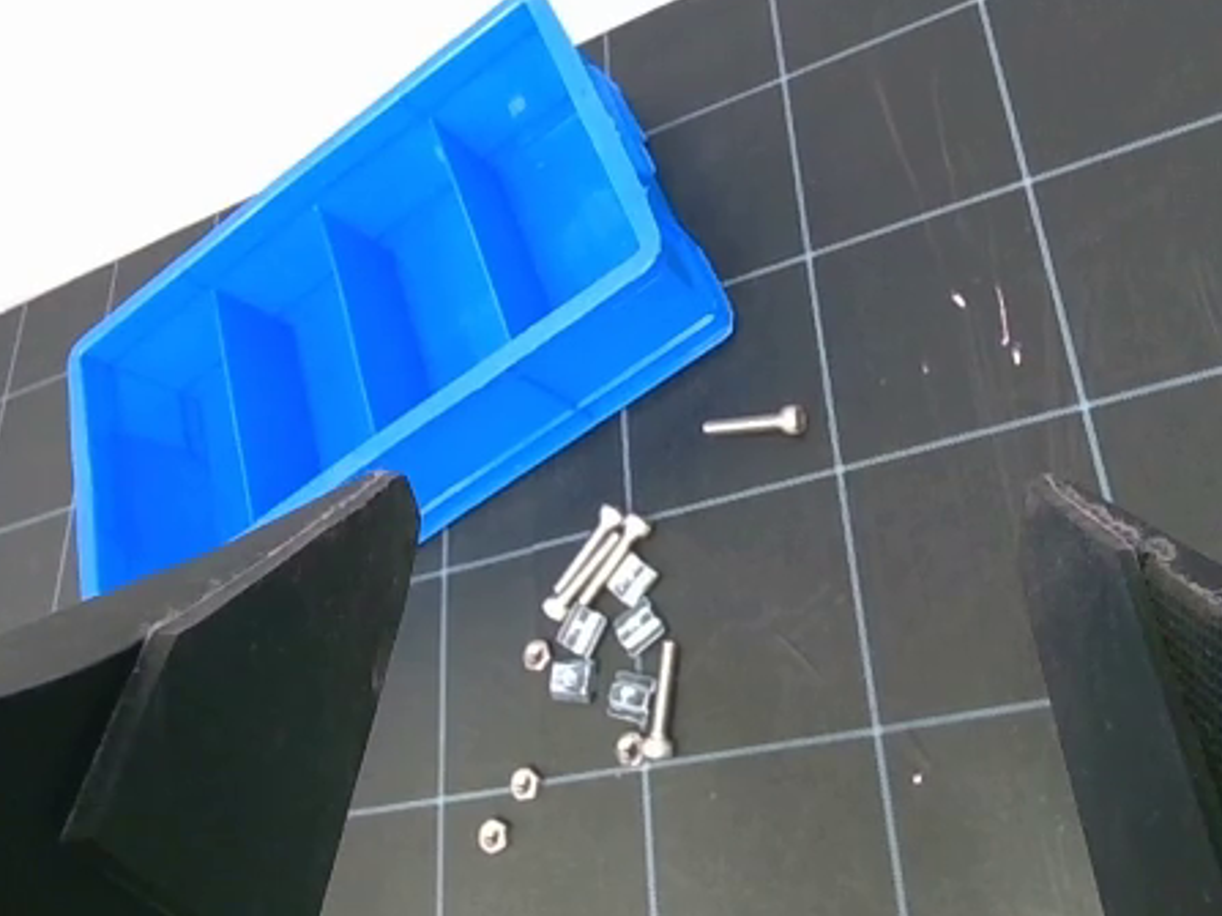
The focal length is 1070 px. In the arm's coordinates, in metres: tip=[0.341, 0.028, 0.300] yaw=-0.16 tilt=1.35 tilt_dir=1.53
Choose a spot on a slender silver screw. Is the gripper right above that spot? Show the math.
Slender silver screw: at (791, 419)
Where the gripper would land: (1089, 737)
Error right in the picture ~ -0.106 m
Error up in the picture ~ 0.138 m
Picture right, in the arm's axes = (cos(yaw), sin(yaw)) = (cos(-0.16), sin(-0.16)) = (0.987, -0.159)
Picture up, in the arm's axes = (-sin(yaw), cos(yaw)) = (0.159, 0.987)
Move = error right * picture right + error up * picture up = -0.106 * (0.987, -0.159) + 0.138 * (0.159, 0.987) = (-0.083, 0.153) m
Goal = tip + move = (0.341, 0.028) + (-0.083, 0.153) = (0.258, 0.181) m
Distance to move = sqrt((-0.083)**2 + 0.153**2) = 0.174 m
Lined up (within 0.02 m)? 0.174 >= 0.02, so no
